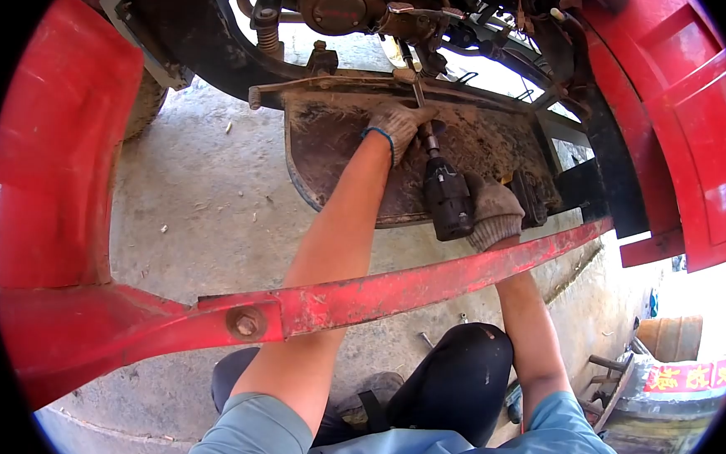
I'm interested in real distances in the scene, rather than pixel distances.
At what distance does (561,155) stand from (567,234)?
1.32 meters

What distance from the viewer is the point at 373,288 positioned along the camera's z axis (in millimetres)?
150

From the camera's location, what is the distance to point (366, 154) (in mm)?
336

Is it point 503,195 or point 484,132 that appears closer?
point 503,195

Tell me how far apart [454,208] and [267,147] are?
0.56 m

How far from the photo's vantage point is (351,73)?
0.42 meters

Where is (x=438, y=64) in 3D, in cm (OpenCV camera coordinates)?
(15.8, -35.0, 45.2)

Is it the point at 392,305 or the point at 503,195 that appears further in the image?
the point at 503,195

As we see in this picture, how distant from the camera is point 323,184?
384 millimetres

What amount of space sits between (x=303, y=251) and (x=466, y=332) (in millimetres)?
275

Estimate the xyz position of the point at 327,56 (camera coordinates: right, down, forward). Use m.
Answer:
(-0.062, -0.283, 0.356)

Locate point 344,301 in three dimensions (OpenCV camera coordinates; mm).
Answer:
(-11, 43, 143)

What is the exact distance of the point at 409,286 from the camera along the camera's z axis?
0.16 meters

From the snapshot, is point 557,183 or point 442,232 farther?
point 557,183

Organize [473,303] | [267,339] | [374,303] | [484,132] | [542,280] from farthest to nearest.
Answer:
[542,280] → [473,303] → [484,132] → [374,303] → [267,339]

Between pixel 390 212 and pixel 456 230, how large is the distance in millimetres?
110

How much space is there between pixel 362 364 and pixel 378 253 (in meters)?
0.32

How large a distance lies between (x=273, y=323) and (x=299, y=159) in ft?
1.00

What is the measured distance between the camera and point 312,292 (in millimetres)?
137

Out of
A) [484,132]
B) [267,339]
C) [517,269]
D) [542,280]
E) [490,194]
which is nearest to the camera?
[267,339]

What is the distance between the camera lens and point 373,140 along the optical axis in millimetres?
343

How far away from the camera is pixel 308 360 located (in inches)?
8.70

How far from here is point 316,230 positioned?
0.998 feet
